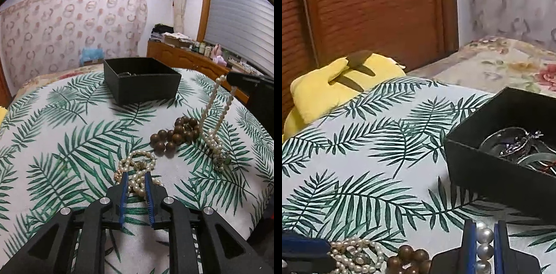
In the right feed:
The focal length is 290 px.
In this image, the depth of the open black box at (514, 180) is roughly 0.23 m.
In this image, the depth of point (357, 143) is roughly 0.40 m.
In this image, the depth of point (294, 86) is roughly 0.72 m.
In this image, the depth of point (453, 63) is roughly 1.24 m.
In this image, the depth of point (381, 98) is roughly 0.50 m.
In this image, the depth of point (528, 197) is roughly 0.23 m.
